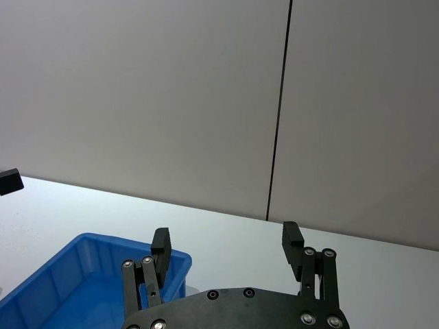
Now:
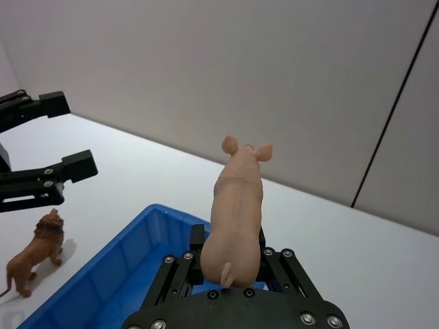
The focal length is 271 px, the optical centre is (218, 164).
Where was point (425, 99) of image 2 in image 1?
[293, 126]
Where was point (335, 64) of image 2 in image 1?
[228, 106]
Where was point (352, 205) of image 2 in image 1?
[266, 219]
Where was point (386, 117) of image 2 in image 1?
[272, 142]
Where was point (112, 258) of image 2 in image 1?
[42, 284]
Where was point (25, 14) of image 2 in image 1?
out of view
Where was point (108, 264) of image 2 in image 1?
[36, 290]
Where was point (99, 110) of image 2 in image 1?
[30, 164]
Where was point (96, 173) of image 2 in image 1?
[22, 187]
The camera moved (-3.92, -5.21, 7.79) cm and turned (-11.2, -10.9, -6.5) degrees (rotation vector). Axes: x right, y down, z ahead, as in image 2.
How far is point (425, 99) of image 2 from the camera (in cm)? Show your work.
Same point in image 1: (293, 126)
Lens distortion: small
Without the rotation = (293, 126) rotated by (11.2, 10.9, 6.5) degrees = (365, 78)
Disparity in x = 365 - 425 = -60 px
Pixels from centre = 365 - 218 = 147 px
Depth = (focal length · move right - pixels from centre · move ahead) / disparity = (271 · (-3.92) - 147 · 7.79) / (-60) = (-1062.32 - 1145.13) / (-60) = -2207.45 / (-60) = 36.8 cm
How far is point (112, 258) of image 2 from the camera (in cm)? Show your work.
Same point in image 1: (42, 284)
Lens distortion: small
Without the rotation = (42, 284) rotated by (11.2, 10.9, 6.5) degrees = (107, 202)
Disparity in y = 202 - 258 = -56 px
Pixels from centre = 202 - 164 = 38 px
Depth = (focal length · move down - pixels from centre · move ahead) / disparity = (271 · (-5.21) - 38 · 7.79) / (-56) = (-1411.91 - 296.02) / (-56) = -1707.93 / (-56) = 30.5 cm
